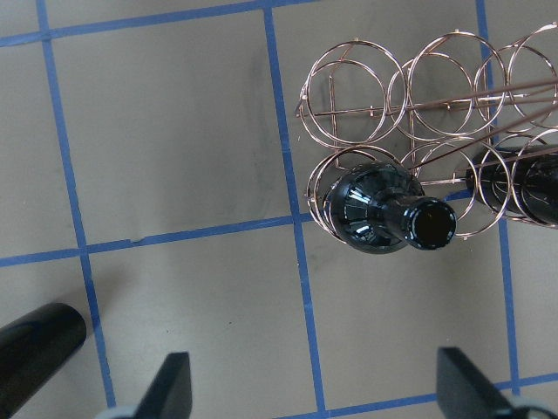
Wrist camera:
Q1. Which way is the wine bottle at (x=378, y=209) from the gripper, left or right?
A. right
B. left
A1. A. right

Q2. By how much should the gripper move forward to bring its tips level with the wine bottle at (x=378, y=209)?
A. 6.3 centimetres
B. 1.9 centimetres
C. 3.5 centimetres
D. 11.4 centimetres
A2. D. 11.4 centimetres

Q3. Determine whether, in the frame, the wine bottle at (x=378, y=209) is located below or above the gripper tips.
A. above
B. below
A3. A. above

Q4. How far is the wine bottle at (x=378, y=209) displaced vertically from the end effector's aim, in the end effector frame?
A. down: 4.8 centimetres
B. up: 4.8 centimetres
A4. B. up: 4.8 centimetres

